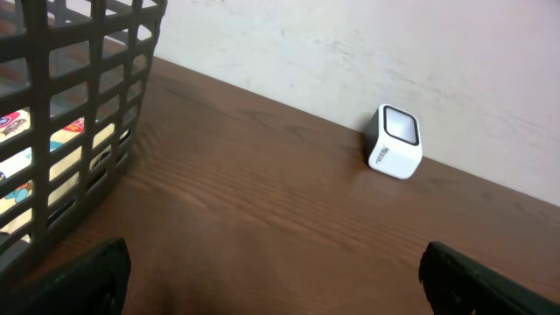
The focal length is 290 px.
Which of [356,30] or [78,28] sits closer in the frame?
[78,28]

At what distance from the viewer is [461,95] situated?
0.578 meters

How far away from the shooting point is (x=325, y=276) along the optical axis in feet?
0.965

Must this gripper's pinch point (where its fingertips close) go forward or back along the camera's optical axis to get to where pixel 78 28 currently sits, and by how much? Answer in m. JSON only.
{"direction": "forward", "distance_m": 0.037}

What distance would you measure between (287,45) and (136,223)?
1.383ft

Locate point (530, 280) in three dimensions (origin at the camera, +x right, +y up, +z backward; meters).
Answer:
(0.365, -0.181, -0.414)

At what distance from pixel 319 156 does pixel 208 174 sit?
0.669 feet

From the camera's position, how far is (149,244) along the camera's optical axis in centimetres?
25.2

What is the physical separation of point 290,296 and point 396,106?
47.3cm

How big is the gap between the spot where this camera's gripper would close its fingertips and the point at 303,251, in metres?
0.226

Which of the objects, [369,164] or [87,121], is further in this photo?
[369,164]

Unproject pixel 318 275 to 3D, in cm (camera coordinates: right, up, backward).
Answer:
(3.7, -12.1, -29.1)

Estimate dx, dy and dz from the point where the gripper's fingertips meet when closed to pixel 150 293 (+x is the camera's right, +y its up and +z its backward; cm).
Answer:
(-10.2, -7.3, -12.6)

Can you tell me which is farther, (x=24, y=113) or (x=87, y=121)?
(x=24, y=113)

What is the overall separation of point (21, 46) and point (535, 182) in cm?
91.9

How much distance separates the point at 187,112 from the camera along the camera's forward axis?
17.49 inches

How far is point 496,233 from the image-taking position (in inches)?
19.32

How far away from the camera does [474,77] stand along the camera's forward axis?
55.6 centimetres

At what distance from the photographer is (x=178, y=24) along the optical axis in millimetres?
537

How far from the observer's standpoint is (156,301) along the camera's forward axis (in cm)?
21.9

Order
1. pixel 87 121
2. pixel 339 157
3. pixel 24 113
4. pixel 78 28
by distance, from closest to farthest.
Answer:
1. pixel 78 28
2. pixel 87 121
3. pixel 24 113
4. pixel 339 157

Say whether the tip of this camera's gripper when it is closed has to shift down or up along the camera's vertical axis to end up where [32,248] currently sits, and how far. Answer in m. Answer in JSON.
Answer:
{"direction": "down", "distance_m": 0.027}

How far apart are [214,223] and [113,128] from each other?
134mm

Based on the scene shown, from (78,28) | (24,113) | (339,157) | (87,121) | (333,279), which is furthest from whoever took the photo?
(339,157)

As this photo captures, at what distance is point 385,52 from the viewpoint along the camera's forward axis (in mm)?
542

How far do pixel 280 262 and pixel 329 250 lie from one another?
66 mm

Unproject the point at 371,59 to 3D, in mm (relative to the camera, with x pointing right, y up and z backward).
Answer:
(173, 190, -551)
